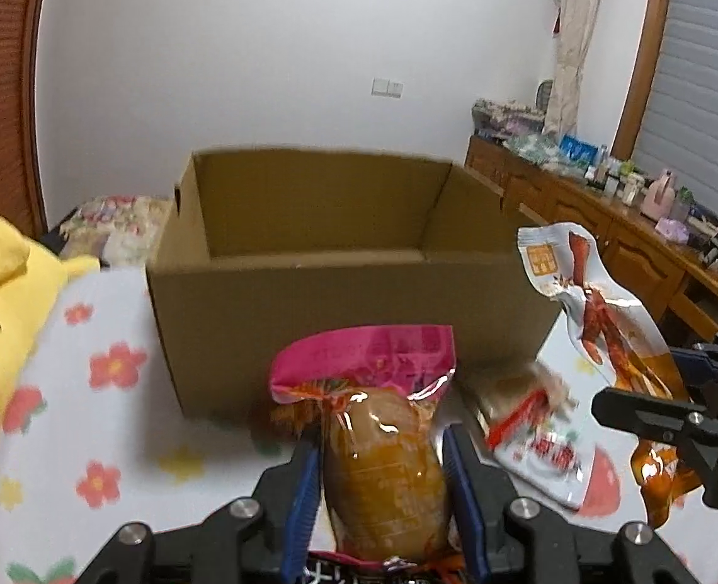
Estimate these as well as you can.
Query: How far off is point [502, 72] from whoever took this picture?
Result: In this image, the depth of point [502, 72] is roughly 2.02 m.
Query: distance from camera to point [630, 136]?
Result: Point [630, 136] has a depth from the camera of 1.54 m.
Query: distance from camera to the pink snack pack at pixel [376, 471]?
Result: Along the camera's viewing axis, the pink snack pack at pixel [376, 471] is 0.09 m out.
Query: How far off is point [331, 23] from whoever took this picture?
Result: The estimated depth of point [331, 23] from the camera is 1.66 m.
Query: How far is point [656, 282] from me, looking through this camera?
Result: From where the picture was taken, point [656, 282] is about 1.11 m away.
